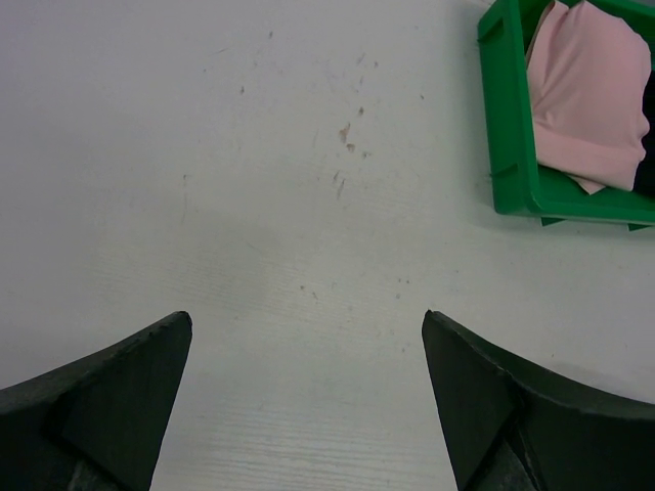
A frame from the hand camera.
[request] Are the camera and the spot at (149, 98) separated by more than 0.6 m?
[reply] No.
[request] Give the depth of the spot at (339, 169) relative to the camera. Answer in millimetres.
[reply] About 348 mm from the camera.
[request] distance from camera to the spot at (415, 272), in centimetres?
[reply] Depth: 35.4 cm.
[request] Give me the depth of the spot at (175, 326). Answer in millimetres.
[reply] Depth: 130 mm.
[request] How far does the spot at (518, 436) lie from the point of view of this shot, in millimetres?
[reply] Roughly 77 mm from the viewpoint.
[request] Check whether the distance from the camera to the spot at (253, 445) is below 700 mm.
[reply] Yes.
